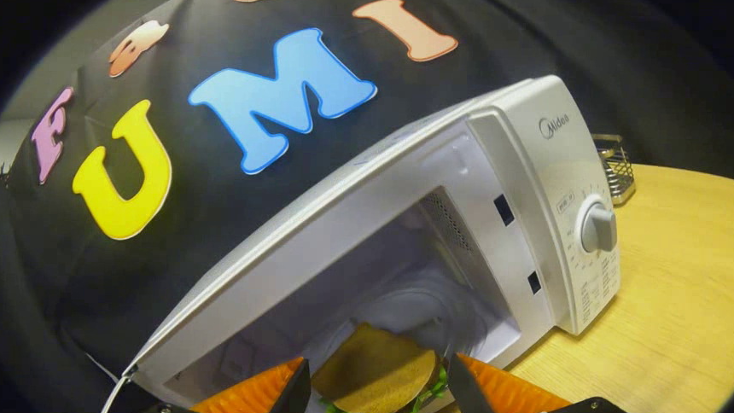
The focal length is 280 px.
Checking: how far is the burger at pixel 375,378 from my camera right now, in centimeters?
About 18.8cm
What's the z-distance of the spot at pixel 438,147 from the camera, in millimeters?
About 142mm
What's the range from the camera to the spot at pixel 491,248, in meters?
About 0.168m
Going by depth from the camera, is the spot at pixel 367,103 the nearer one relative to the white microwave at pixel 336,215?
No
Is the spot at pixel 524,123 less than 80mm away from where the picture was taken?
No
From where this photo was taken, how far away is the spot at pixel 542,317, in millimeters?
About 196mm
